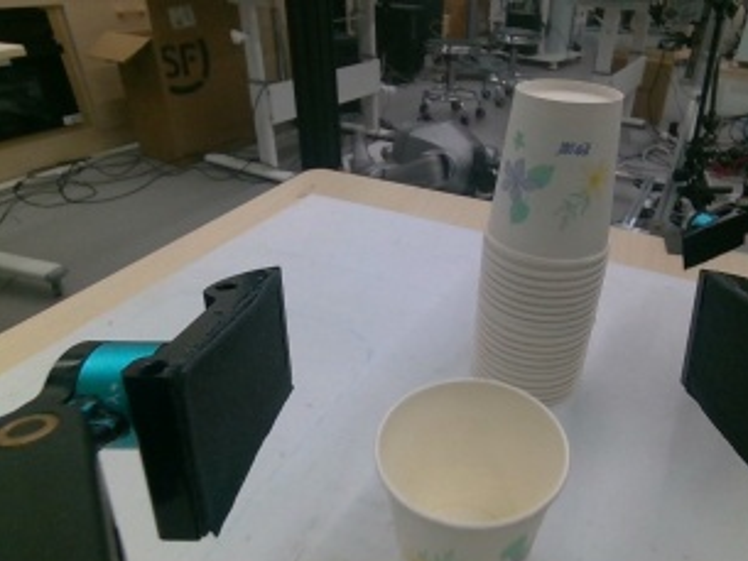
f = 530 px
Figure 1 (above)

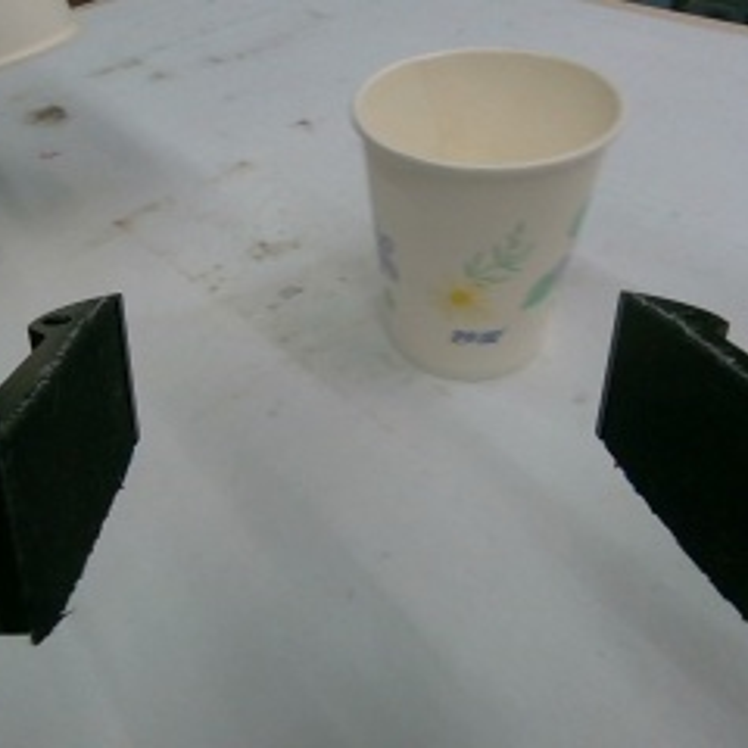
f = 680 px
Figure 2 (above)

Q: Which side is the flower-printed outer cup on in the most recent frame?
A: right
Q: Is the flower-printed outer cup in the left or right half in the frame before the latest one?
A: right
